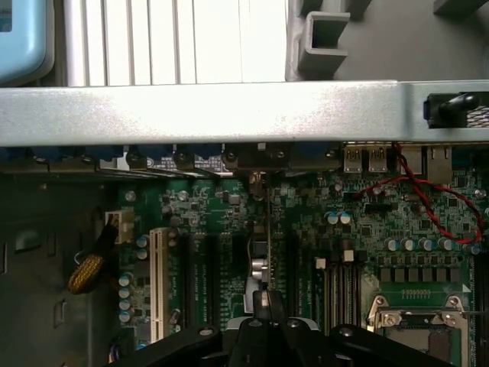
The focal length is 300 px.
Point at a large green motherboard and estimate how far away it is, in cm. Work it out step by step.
Position in the image: (367, 261)
Edges: (120, 252), (473, 274)
Apparent span = sqrt((473 - 120)^2 + (274 - 252)^2) = 354 px
Actual span ≈ 27.4 cm
Depth = focal length * actual span / apparent span = 300 * 27.4 / 354 = 23.2 cm
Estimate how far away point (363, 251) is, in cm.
21.7
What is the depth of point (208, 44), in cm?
25.2
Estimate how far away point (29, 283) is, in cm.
15.3
